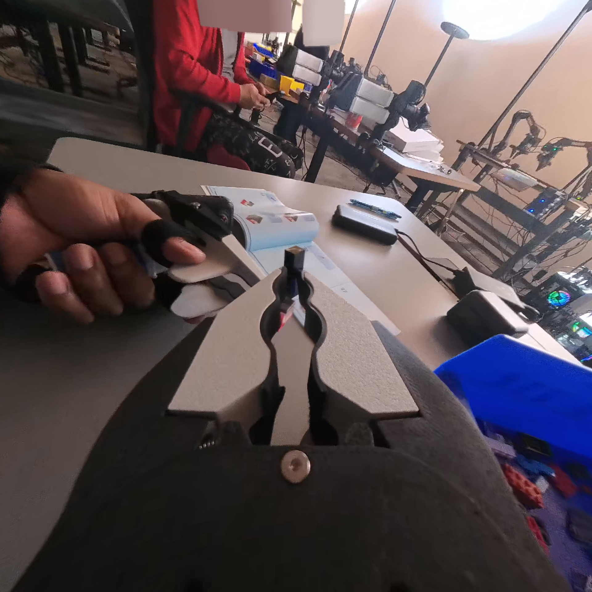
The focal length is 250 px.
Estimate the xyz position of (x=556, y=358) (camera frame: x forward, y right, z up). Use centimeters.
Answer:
(21.1, 22.2, -5.3)

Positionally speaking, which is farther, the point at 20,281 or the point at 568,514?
the point at 568,514

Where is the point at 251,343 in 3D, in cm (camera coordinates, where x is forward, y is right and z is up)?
(8.5, -1.5, -1.6)

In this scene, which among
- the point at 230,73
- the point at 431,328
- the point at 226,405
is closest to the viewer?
the point at 226,405

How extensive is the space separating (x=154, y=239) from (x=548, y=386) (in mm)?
358

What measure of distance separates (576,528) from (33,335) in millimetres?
470

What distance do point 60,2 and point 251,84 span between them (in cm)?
79.4

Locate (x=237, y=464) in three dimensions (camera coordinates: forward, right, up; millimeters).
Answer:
(51, -12, -34)

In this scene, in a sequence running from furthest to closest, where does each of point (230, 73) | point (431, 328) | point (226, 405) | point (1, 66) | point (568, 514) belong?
point (1, 66)
point (230, 73)
point (431, 328)
point (568, 514)
point (226, 405)

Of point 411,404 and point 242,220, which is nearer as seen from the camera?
point 411,404

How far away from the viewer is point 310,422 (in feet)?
0.685

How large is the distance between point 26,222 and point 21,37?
4.278 meters

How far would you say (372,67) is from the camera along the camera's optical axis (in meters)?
3.855

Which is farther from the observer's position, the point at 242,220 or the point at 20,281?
the point at 242,220

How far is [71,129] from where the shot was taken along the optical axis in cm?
148.1

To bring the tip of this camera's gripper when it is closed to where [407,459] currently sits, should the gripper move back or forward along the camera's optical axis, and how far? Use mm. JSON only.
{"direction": "back", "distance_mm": 101}

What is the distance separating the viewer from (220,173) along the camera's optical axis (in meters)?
0.474

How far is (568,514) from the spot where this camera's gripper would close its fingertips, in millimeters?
334

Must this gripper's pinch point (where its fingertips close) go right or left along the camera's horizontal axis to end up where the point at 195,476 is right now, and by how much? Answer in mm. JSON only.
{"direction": "left", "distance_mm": 18}

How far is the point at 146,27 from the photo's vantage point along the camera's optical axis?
3.061 feet

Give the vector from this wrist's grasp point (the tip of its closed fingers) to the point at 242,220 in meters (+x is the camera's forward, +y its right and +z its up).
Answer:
(0.182, -0.070, 0.087)

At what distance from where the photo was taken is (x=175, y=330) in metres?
0.225

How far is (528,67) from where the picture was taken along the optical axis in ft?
9.414

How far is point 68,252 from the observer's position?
0.155 metres

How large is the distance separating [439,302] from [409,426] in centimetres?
41.2

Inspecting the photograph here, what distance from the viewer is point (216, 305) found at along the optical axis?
208mm

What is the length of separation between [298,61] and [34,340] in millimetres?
1791
